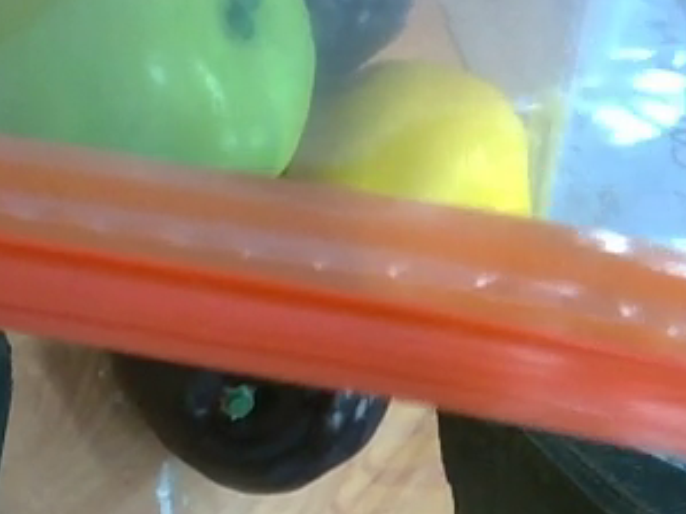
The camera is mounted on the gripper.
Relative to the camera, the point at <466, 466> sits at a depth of 13.4cm.
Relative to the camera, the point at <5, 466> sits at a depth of 18.4cm.
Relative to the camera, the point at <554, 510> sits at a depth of 10.0cm.
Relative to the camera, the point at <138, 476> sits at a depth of 21.6cm.
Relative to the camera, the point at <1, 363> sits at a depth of 13.9cm.
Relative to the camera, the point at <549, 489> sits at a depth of 10.1cm.
